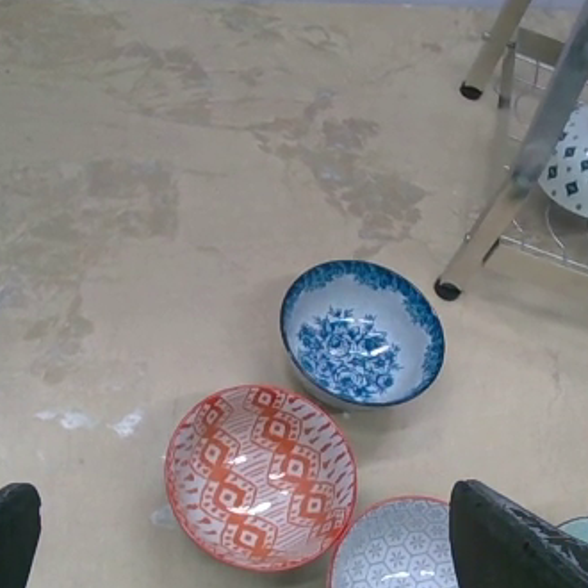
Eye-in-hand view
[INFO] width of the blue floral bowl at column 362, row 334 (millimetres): 115
